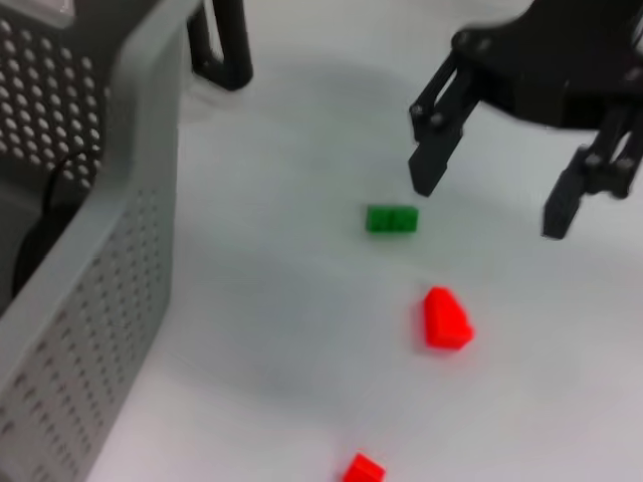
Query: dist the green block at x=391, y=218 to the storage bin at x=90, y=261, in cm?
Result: Somewhere around 24.5 cm.
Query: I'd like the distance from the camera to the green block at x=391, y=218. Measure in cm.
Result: Around 38.3 cm.
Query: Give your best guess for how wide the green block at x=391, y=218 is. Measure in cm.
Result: I'd put it at 1.8 cm.
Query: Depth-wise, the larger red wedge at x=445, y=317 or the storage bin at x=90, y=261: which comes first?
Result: Looks like the storage bin.
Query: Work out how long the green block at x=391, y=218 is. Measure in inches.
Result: Approximately 1.3 in.
